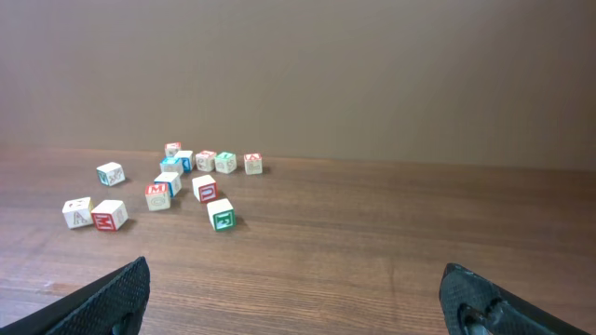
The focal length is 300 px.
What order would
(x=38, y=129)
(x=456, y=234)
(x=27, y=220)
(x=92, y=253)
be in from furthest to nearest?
(x=38, y=129), (x=27, y=220), (x=456, y=234), (x=92, y=253)

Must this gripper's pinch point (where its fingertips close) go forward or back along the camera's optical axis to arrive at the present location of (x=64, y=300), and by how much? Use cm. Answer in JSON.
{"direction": "back", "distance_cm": 2.8}

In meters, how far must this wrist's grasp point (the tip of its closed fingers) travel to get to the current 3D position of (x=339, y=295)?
0.248

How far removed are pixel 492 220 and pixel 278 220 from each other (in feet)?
1.020

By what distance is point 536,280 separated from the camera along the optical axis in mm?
334

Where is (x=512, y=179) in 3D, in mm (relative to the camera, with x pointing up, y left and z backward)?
(-23, -399, -548)

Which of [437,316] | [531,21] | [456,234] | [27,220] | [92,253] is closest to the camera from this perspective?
[437,316]

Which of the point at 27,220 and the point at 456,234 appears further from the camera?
the point at 27,220

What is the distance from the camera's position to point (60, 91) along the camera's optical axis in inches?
25.17

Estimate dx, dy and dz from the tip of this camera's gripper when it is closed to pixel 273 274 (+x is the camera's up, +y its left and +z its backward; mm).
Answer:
(-88, 24, -248)

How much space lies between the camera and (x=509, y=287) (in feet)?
1.068

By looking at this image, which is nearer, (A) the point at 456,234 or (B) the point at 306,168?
(A) the point at 456,234

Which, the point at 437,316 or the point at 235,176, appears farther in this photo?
the point at 235,176

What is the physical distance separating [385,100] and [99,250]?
0.515 meters

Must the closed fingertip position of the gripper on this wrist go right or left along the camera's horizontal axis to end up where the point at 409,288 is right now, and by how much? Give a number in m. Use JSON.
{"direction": "right", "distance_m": 0.124}

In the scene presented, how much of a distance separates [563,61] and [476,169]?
22.4 cm

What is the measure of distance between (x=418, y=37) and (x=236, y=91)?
34.6 centimetres

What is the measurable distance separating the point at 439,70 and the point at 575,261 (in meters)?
0.345

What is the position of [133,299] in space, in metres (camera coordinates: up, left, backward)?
(-0.038, 0.046, -0.086)

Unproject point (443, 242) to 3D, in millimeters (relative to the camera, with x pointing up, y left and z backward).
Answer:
(-99, -194, -392)

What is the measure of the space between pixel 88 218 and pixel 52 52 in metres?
0.406

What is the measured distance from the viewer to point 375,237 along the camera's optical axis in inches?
15.85

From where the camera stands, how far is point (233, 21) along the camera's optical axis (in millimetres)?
540

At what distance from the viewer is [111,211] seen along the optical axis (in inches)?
16.02

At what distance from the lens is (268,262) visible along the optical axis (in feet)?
1.181

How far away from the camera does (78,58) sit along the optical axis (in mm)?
602

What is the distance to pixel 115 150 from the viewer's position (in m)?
0.679
